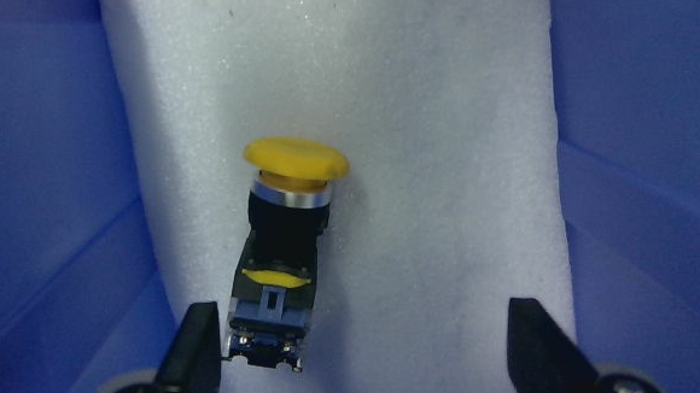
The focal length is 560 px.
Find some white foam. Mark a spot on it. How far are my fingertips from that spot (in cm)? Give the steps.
Where the fingertips would meet: pixel (360, 322), depth: about 16.0 cm
White foam: pixel (412, 12), depth: about 21.4 cm
Forward = object depth - fingertip depth = 21.4 - 16.0 = 5.4 cm
Right of the fingertips: about 2.4 cm
Down from the fingertips: about -9.9 cm
Distance = sqrt(forward^2 + right^2 + down^2) = sqrt(5.4^2 + 2.4^2 + (-9.9)^2) = 11.5 cm
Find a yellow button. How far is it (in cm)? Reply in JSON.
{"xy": [283, 246], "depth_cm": 19.9}
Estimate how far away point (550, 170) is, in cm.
22.4
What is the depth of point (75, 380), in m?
0.164
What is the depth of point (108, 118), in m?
0.211
